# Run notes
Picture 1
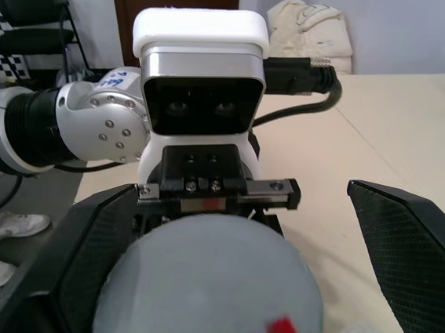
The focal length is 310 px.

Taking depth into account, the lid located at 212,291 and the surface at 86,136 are 6.8 inches apart.
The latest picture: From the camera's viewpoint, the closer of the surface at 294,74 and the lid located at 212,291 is the lid located at 212,291.
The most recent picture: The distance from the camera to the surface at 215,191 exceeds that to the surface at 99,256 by 2.0 inches.
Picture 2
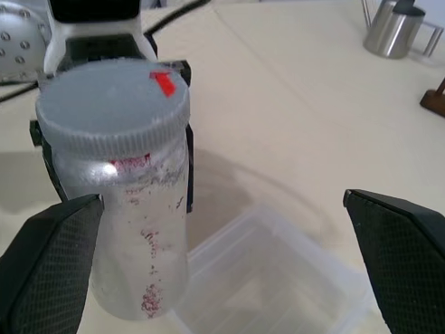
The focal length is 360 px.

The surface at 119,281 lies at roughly 5.4 inches from the camera.
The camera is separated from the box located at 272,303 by 10.5 inches.
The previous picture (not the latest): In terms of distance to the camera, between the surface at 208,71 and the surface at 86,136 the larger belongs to the surface at 86,136.
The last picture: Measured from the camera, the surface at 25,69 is 9.4 inches away.
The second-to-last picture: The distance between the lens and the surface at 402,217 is 2.9 inches.
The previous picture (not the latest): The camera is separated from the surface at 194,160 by 5.2 inches.
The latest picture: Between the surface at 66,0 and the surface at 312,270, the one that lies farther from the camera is the surface at 312,270.
